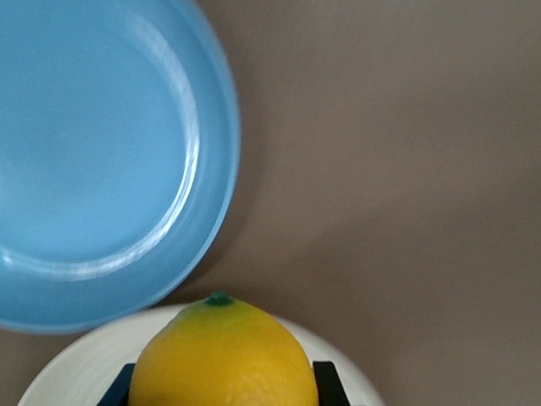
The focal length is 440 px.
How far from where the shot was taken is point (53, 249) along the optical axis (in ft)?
0.768

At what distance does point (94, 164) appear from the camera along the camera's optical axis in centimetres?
23.0

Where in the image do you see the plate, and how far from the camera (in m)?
(78, 384), 0.235 m

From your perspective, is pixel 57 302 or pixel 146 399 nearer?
pixel 146 399

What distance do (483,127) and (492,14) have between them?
5.7 cm

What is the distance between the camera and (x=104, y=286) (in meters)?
0.230

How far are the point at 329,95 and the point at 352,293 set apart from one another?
0.112 metres

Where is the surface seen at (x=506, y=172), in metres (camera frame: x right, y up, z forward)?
(0.129, 0.017, 0.247)

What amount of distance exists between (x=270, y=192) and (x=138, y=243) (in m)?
0.076

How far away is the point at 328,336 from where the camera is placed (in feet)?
0.852

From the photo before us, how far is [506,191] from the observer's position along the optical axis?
249 mm

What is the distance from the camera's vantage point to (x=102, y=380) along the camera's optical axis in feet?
0.790

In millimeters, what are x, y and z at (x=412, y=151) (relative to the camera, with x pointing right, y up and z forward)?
(77, 28, 243)

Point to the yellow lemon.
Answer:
(221, 395)

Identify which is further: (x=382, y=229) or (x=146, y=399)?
(x=382, y=229)

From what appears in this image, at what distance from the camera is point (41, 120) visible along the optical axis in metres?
0.225

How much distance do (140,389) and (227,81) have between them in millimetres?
148

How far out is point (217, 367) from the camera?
116 mm
